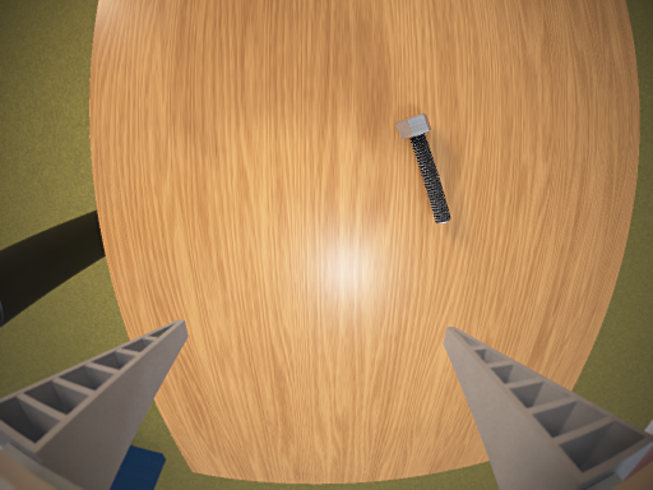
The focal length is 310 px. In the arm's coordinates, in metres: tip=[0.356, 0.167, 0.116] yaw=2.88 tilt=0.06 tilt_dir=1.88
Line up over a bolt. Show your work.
Bolt: at (426, 163)
Where the gripper would land: (317, 238)
Offset right in the image ≈ 0.068 m
Offset up in the image ≈ 0.054 m
Image right, in the arm's axes = (cos(yaw), sin(yaw)) = (cos(2.88), sin(2.88)) = (-0.966, 0.259)
Image up, in the arm's axes = (-sin(yaw), cos(yaw)) = (-0.259, -0.966)
Move = offset right · image right + offset up · image up = 0.068 · (-0.966, 0.259) + 0.054 · (-0.259, -0.966) = (-0.080, -0.035) m
Goal = tip + move = (0.356, 0.167) + (-0.080, -0.035) = (0.276, 0.132) m
Length of the move = √((-0.080)² + (-0.035)²) = 0.087 m
Already lined up (within 0.02 m)? 0.087 ≥ 0.02, so no
